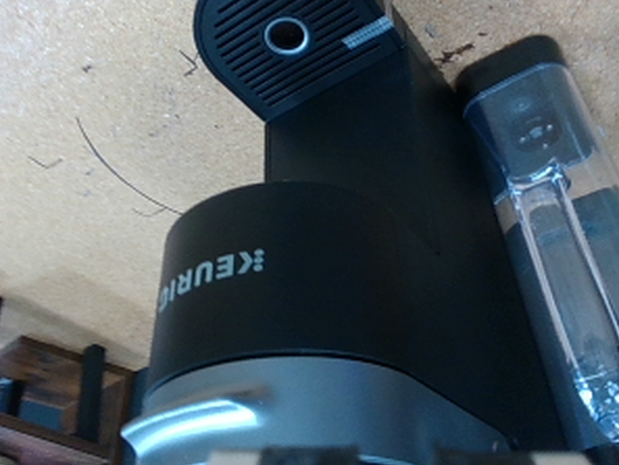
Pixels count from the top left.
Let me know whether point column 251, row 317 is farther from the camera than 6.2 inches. Yep.
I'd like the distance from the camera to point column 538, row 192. About 13.0 inches.
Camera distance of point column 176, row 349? About 9.5 inches.
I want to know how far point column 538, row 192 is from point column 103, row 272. About 19.7 inches.
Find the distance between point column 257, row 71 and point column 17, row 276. About 16.3 inches.
